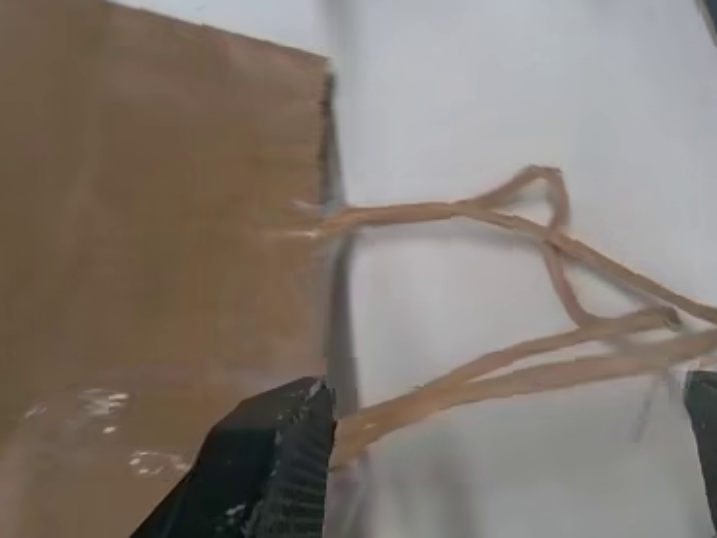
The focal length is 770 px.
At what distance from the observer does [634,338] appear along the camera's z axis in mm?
154

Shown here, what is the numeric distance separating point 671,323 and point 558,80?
0.073 metres

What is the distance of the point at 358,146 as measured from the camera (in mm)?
206

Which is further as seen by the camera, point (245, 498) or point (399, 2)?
point (399, 2)

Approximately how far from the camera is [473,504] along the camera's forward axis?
0.503 feet

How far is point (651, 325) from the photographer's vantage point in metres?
0.154

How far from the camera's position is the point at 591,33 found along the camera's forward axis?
0.641 ft

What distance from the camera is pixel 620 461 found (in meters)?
0.144

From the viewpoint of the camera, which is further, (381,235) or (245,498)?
(381,235)

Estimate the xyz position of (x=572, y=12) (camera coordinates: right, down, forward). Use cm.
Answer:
(5.6, -6.7, 20.1)

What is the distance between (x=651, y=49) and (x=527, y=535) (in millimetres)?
120

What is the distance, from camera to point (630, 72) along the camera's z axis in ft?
0.607

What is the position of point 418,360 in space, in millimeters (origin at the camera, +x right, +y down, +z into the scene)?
(14, 21, 172)

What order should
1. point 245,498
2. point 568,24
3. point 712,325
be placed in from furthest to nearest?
point 568,24 > point 712,325 > point 245,498

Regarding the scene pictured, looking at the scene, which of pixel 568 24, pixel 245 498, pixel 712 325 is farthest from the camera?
pixel 568 24

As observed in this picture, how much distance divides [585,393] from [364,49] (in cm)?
12.1

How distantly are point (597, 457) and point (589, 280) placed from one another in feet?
0.129

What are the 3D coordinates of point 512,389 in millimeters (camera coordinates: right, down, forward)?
(33, 26, 161)

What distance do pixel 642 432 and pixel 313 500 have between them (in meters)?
0.083

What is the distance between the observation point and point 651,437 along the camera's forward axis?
0.144 metres

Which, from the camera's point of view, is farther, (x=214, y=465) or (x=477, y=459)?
(x=477, y=459)

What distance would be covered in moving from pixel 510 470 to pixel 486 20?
124 millimetres

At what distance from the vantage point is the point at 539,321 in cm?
16.5
